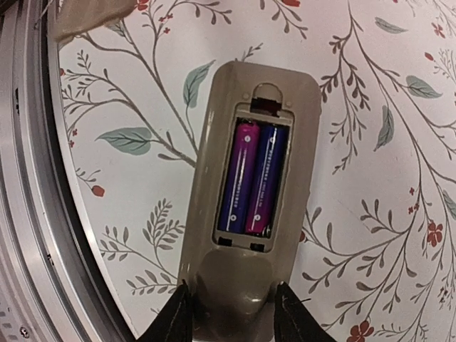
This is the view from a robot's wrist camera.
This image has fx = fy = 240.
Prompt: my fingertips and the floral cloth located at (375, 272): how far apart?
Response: Looks like 7.9 cm.

